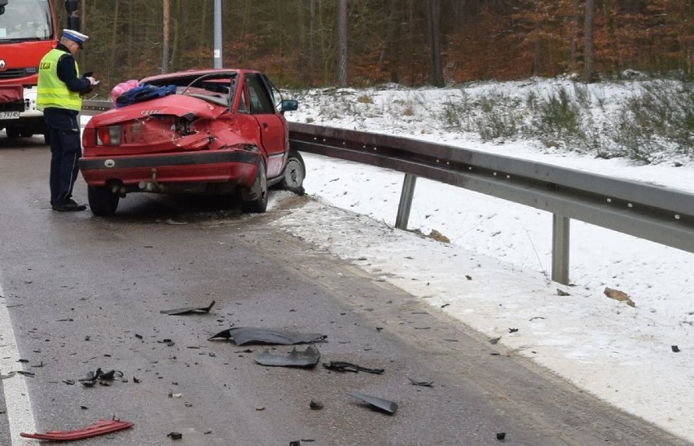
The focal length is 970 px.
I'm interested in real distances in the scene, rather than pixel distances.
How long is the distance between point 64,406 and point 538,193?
4.30m

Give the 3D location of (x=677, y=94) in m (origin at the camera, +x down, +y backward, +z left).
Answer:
(-2.07, -15.69, -5.32)

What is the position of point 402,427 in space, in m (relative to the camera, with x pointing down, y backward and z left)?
(0.95, -4.52, -0.26)

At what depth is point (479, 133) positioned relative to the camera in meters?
19.2

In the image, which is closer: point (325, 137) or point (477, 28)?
point (325, 137)

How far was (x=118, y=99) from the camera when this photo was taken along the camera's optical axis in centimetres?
1040

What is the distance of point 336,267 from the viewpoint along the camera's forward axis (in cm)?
809

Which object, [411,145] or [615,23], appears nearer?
[411,145]

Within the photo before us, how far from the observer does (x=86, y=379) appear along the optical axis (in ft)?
16.7

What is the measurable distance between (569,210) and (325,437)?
352cm

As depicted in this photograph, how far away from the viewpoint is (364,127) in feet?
72.2

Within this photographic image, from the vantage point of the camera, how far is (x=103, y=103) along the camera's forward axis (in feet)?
82.6

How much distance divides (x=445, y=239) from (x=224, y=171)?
8.10ft

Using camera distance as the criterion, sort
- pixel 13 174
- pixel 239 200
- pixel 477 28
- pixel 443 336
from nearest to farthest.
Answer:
1. pixel 443 336
2. pixel 239 200
3. pixel 13 174
4. pixel 477 28

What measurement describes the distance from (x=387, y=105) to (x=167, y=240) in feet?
56.7

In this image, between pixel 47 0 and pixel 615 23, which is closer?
pixel 47 0

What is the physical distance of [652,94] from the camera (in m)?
16.4

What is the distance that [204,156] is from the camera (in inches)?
385

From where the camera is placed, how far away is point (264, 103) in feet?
37.3

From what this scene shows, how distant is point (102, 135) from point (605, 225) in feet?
18.1

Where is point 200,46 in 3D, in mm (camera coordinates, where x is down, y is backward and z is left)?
(-9753, -53969, 8105)

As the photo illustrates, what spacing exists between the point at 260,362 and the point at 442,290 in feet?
6.94

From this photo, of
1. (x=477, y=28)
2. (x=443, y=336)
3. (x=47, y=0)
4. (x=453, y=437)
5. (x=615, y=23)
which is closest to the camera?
(x=453, y=437)
